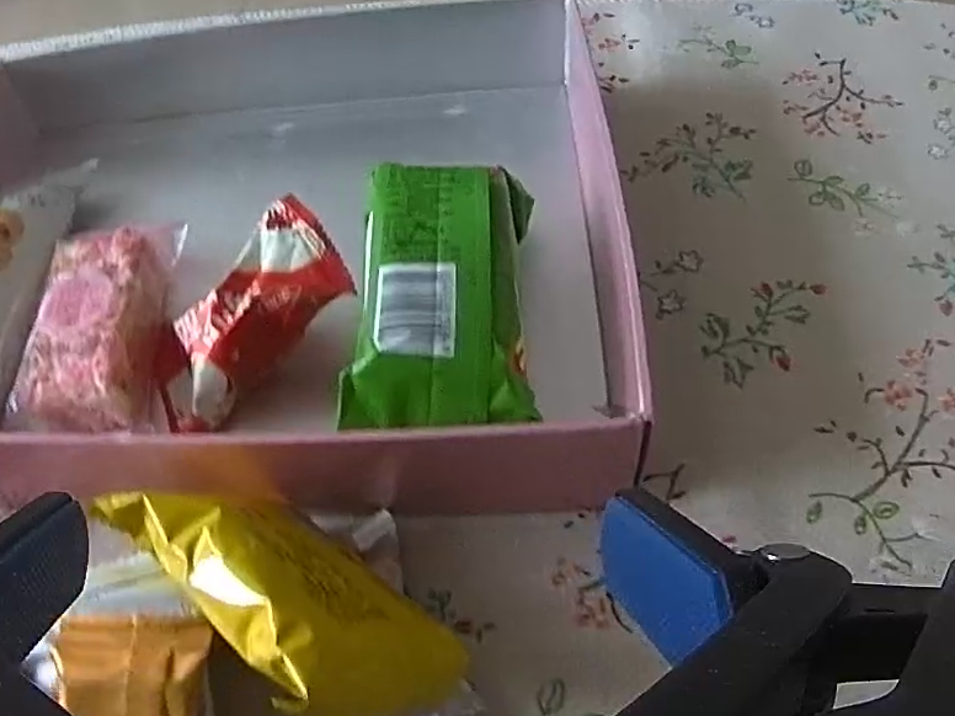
If the photo were flipped upside down, which of the yellow pack or the red packet at (286, 273) would end up nearer the top edge?
=> the yellow pack
Would the red packet at (286, 273) be cut away before the middle if you cropped the photo bit by bit from its left side?
=> yes
After mirroring the image top-to-bottom, is the red packet at (286, 273) on the left or right side?
=> left
